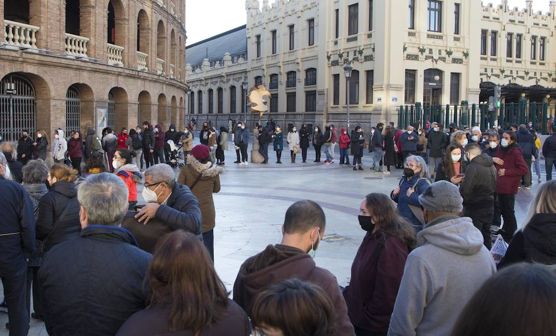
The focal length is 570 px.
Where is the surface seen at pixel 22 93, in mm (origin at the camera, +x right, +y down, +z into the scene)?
(-9587, -2794, 21342)

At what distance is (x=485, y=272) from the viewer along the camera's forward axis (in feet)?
11.5

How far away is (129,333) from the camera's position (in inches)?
101

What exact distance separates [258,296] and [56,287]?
4.53 feet

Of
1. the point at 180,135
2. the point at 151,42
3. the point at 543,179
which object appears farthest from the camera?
the point at 151,42

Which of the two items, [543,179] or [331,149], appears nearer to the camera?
[543,179]

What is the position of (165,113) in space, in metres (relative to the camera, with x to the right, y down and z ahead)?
(-6.42, -3.09, 32.51)

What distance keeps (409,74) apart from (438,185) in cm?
3663

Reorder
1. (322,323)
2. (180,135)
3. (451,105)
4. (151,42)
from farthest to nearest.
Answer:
(451,105) → (151,42) → (180,135) → (322,323)

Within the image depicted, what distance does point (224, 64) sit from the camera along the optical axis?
59501 mm

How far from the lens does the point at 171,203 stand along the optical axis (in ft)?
17.6

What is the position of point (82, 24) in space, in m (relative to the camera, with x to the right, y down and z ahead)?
(-8.12, -5.97, 23.84)

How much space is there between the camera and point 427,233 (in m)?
3.52

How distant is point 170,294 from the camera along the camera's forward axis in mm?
2688

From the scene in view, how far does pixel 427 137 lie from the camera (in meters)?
20.6

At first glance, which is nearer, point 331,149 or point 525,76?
point 331,149

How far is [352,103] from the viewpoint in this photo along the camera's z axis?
4130cm

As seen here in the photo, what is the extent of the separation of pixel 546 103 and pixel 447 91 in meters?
13.6

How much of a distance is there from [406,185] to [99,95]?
19.6m

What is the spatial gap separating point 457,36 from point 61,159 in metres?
29.9

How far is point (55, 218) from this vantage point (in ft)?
18.2

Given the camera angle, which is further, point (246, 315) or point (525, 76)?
point (525, 76)

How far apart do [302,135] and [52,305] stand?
24465 mm
